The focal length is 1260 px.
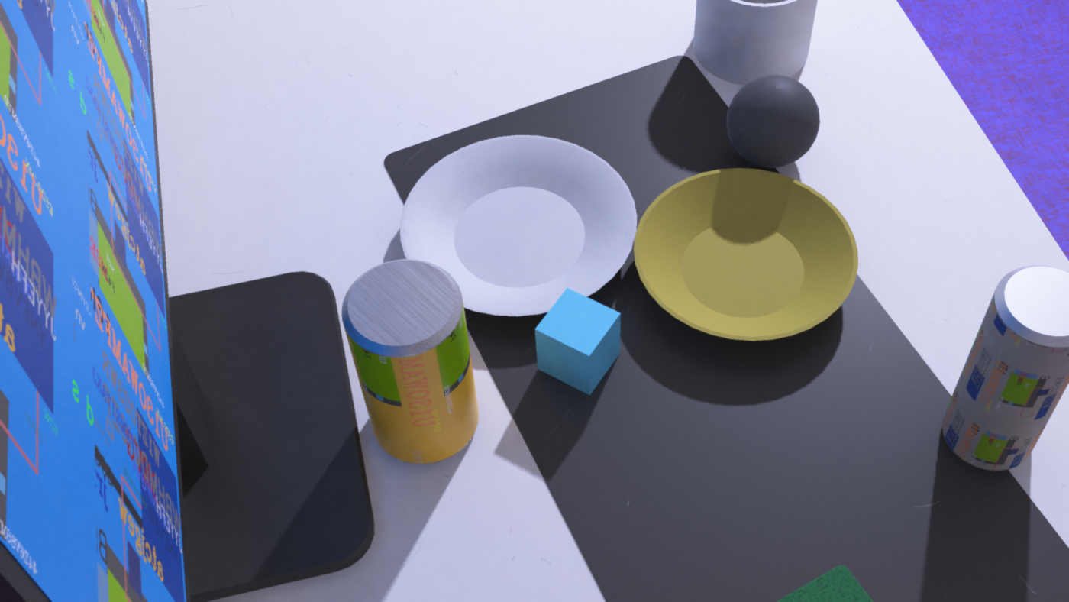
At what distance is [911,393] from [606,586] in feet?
0.747

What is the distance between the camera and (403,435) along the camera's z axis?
73.2 cm

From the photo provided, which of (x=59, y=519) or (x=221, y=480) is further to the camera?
(x=221, y=480)

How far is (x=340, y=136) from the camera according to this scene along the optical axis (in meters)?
0.931

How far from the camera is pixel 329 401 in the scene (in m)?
0.779

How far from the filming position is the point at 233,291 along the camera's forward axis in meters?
0.834

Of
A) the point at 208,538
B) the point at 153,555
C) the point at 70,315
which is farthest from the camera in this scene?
the point at 208,538

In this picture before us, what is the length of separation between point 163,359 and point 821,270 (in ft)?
1.384

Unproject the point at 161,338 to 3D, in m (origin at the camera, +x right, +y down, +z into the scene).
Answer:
(-0.189, 0.019, 0.640)

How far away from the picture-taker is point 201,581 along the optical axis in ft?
2.329

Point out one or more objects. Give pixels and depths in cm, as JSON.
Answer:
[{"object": "block", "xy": [578, 341], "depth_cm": 75.8}, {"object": "can", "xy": [412, 359], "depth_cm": 66.9}]

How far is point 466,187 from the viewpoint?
0.882 metres

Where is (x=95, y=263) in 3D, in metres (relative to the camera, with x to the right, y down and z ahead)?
(-0.185, -0.016, 0.530)

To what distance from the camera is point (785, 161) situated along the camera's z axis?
2.839 ft

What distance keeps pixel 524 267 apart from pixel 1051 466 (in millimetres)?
347

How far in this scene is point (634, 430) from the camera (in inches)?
30.25

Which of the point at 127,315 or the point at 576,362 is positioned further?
the point at 576,362

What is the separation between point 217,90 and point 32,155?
0.513 m
